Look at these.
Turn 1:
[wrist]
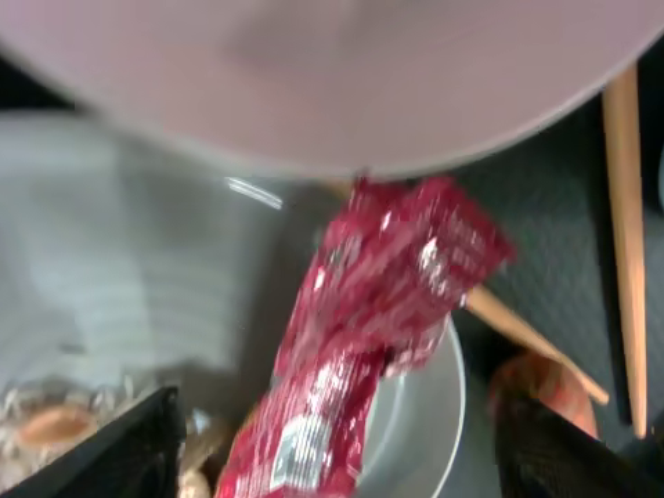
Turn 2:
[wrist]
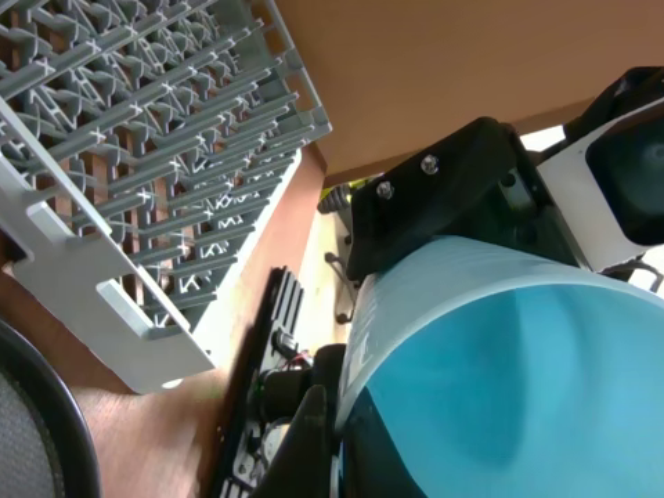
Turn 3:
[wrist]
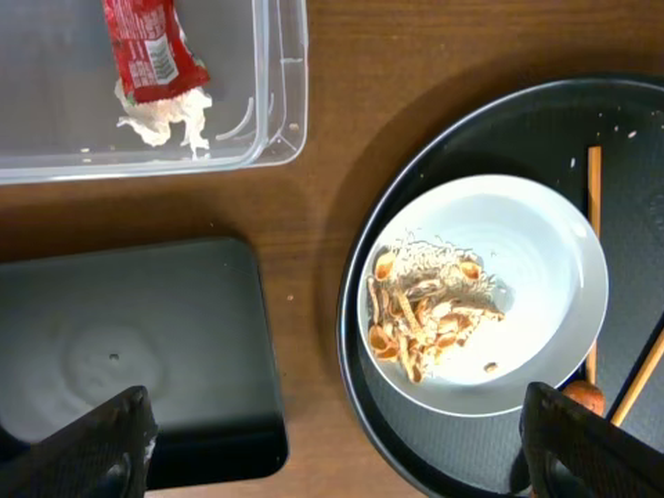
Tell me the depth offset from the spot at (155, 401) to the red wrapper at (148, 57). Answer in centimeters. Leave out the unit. -8.4
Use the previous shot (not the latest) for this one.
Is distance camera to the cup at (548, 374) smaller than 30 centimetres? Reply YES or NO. YES.
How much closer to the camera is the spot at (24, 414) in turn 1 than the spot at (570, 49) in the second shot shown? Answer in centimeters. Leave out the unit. 59.4
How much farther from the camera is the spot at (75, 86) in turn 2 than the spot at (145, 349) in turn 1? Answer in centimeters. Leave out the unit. 28.8
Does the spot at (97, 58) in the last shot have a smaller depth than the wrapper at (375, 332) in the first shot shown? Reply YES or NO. NO.
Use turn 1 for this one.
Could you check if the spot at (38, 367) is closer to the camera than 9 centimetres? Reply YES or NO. NO.
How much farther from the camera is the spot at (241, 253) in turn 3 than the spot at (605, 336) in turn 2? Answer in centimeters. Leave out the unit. 22.2
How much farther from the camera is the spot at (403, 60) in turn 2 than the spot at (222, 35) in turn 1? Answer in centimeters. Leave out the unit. 67.4
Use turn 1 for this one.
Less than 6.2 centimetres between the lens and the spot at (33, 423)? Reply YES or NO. NO.
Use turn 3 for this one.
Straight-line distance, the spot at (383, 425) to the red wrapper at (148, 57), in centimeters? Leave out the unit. 31.8
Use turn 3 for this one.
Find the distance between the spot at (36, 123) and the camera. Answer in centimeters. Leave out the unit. 32.2
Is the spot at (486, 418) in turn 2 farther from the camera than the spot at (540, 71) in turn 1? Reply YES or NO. YES.
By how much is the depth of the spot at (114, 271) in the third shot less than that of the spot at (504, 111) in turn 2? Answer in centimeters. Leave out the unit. 46.5
